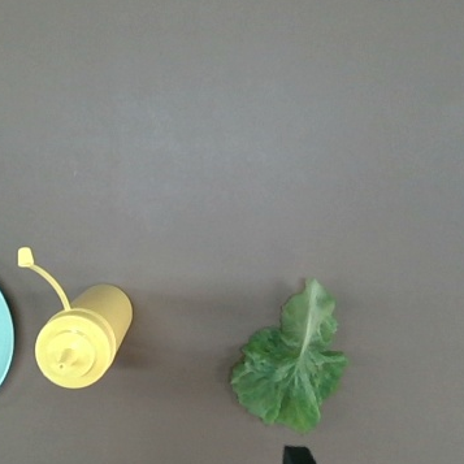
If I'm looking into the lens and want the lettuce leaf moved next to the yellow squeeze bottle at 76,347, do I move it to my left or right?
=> Right.
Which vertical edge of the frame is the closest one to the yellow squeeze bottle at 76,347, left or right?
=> Left.
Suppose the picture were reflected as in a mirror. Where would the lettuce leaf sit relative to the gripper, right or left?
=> Left.
